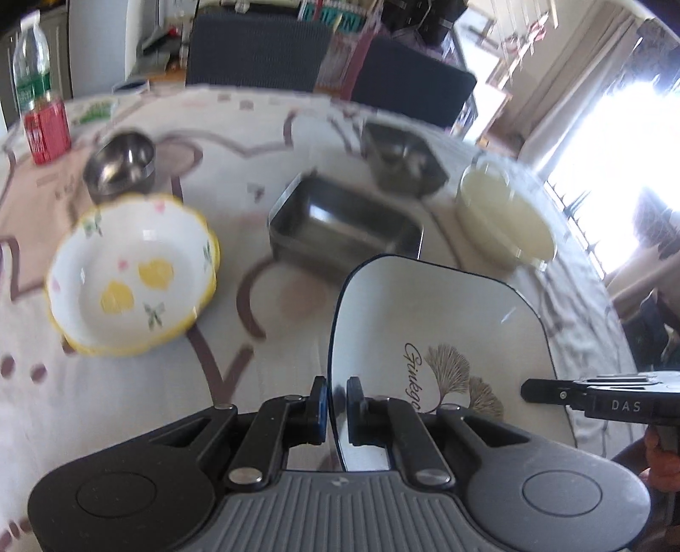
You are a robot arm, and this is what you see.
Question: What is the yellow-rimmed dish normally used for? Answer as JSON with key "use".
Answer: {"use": "serving food"}

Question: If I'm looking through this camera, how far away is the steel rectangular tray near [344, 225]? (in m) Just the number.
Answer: 0.340

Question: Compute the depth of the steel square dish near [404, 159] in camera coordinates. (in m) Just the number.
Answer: 0.454

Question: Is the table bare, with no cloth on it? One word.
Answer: No

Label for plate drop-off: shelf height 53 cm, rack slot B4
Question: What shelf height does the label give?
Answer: 53 cm

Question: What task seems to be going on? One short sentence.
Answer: A gripper is handling a white plate at a table with other dishes.

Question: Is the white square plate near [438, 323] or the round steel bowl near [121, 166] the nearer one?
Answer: white square plate

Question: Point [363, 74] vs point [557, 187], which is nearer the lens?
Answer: point [363, 74]

